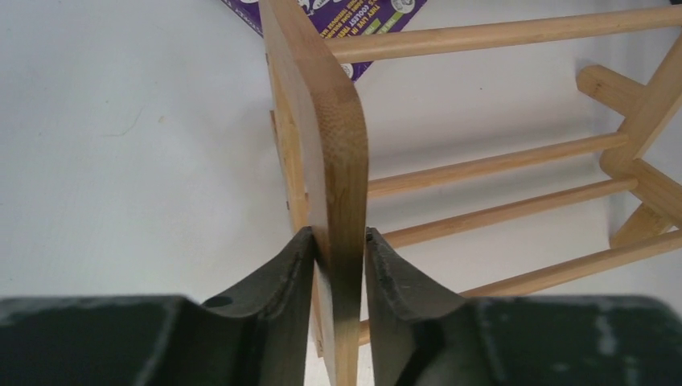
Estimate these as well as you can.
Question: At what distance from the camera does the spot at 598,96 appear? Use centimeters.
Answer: 36.3 cm, roughly.

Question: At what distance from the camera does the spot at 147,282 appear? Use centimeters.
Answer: 28.6 cm, roughly.

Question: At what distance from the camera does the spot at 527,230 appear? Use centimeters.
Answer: 36.2 cm, roughly.

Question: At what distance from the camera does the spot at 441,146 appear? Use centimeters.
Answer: 34.6 cm, roughly.

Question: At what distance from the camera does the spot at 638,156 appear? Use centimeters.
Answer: 33.6 cm, roughly.

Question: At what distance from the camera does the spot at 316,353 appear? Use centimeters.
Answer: 31.0 cm, roughly.

